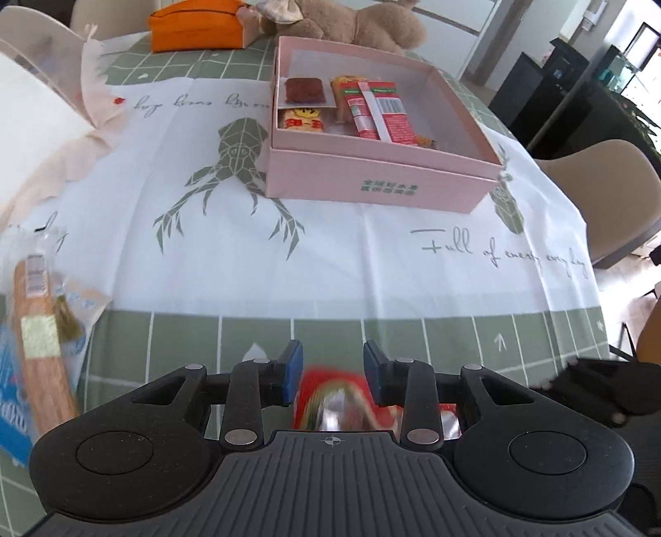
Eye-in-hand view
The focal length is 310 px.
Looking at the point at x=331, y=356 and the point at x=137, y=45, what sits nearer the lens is the point at x=331, y=356.
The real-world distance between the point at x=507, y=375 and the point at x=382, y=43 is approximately 437 millimeters.
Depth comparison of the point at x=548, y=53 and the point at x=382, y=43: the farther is the point at x=548, y=53.
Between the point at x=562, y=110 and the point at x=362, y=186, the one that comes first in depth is the point at x=362, y=186.
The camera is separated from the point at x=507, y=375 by 218 millimeters.
